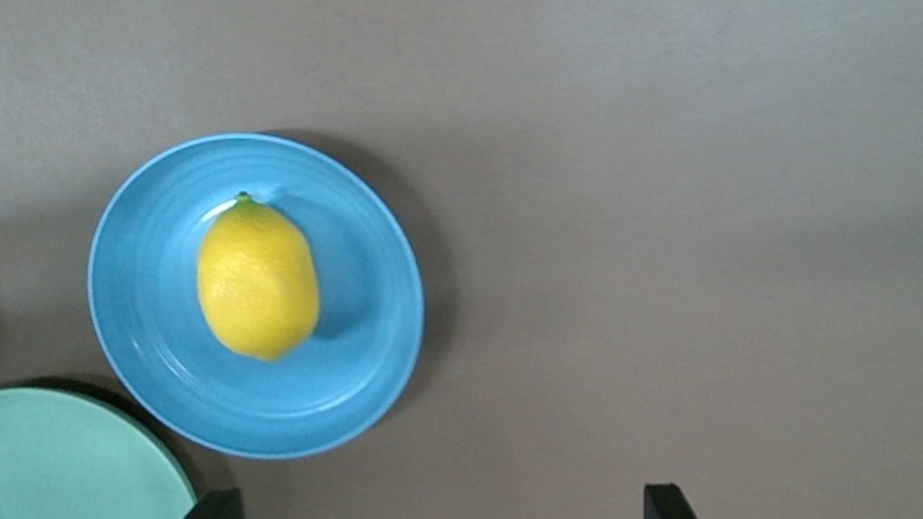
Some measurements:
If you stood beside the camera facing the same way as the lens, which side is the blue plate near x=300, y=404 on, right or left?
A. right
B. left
B. left
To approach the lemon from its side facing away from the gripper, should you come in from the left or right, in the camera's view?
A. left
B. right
A. left
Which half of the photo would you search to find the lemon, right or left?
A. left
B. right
A. left
